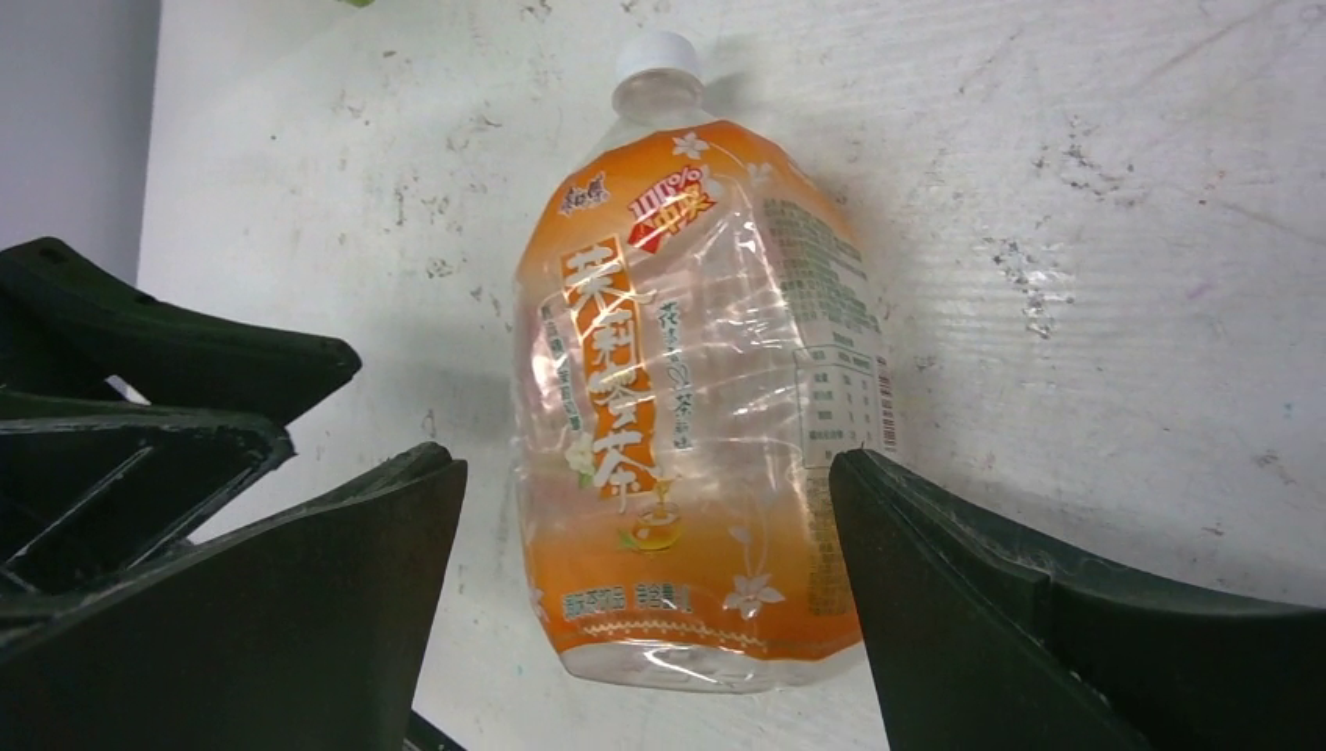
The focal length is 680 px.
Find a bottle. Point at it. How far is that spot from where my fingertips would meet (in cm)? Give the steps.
Where the fingertips would meet: pixel (644, 458), depth ~ 14.9 cm
Bottle: pixel (702, 379), depth ~ 16.8 cm
Forward = object depth - fingertip depth = 16.8 - 14.9 = 1.9 cm
Right of the fingertips ~ 1.4 cm
Down from the fingertips ~ -1.7 cm
Total distance = sqrt(forward**2 + right**2 + down**2) = sqrt(1.9**2 + 1.4**2 + (-1.7)**2) = 2.9 cm
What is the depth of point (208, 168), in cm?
53.2
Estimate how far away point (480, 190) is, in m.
0.328
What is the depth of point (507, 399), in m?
0.311
